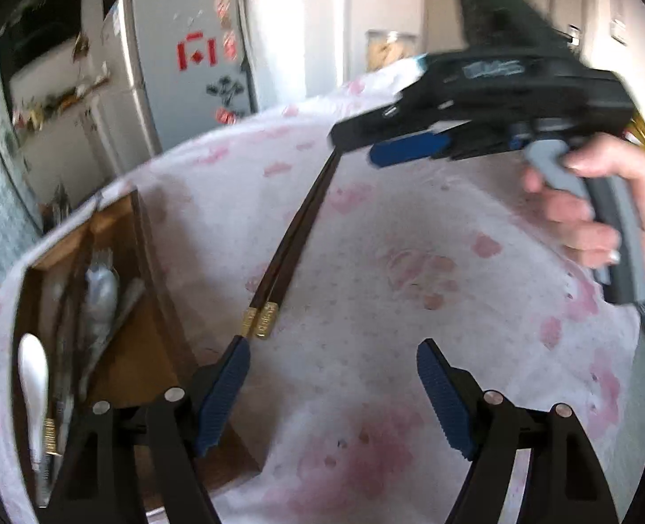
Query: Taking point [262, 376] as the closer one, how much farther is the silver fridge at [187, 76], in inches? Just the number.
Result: 18.6
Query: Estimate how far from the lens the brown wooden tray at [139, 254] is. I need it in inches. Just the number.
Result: 6.4
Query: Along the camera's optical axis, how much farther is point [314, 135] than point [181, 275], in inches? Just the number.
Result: 6.2
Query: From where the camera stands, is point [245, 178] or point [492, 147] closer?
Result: point [492, 147]
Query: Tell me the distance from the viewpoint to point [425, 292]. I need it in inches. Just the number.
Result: 6.5
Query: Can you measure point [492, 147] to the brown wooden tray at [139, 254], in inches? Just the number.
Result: 10.0
